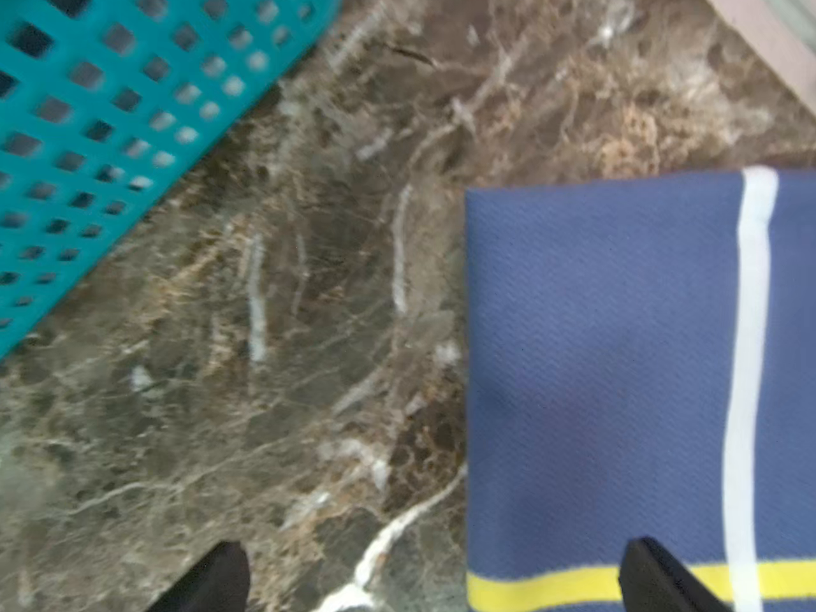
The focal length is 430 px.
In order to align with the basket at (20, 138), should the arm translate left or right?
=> Left
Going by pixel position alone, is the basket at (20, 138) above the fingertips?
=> Yes
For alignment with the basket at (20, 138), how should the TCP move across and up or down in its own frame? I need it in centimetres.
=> Left 9.5 cm / up 8.0 cm
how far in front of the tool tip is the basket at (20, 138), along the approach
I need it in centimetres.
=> 4.2 cm
